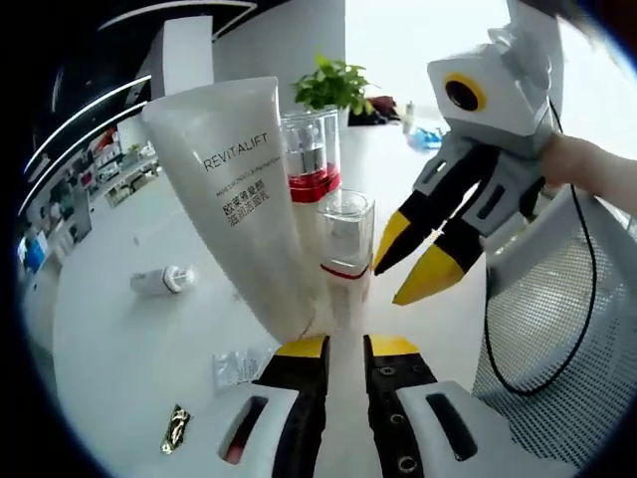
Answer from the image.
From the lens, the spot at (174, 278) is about 19.6 cm away.
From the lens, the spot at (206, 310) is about 19.0 cm away.
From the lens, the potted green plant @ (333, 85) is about 69.4 cm away.
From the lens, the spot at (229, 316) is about 18.7 cm away.
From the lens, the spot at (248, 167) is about 7.1 cm away.
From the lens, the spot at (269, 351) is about 16.2 cm away.
